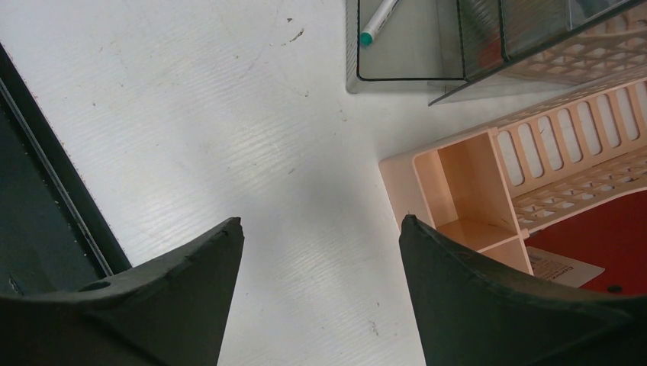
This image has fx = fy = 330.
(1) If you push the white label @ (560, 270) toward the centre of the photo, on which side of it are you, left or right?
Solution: right
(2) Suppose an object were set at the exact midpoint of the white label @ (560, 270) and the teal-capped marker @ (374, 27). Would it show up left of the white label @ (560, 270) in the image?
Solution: yes
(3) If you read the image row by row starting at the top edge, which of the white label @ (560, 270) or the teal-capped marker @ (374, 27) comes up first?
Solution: the teal-capped marker
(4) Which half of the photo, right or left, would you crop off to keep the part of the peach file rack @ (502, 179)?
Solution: left
